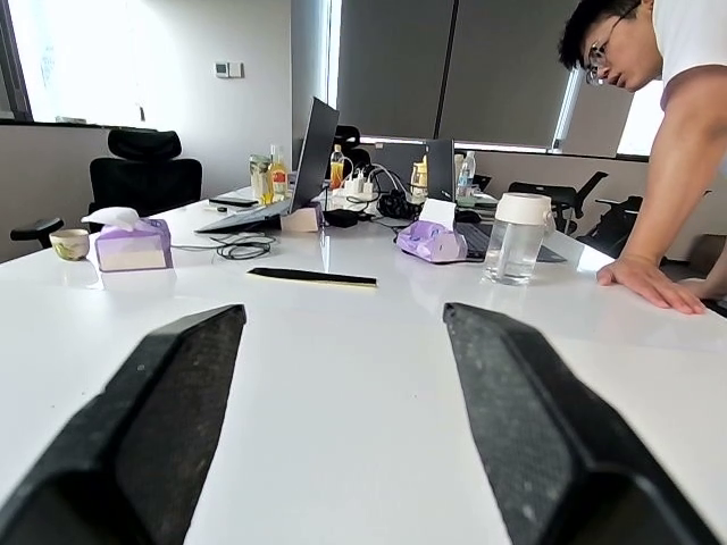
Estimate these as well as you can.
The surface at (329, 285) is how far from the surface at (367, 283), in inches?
roughly 2.5 inches

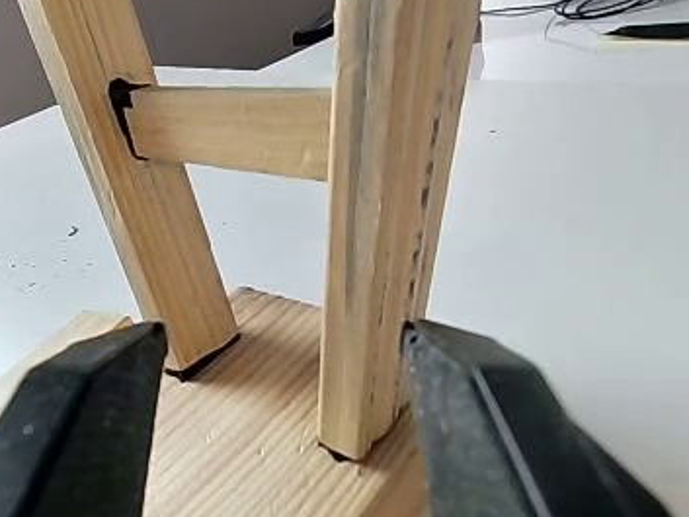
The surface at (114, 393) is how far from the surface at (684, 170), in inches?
roughly 14.3 inches

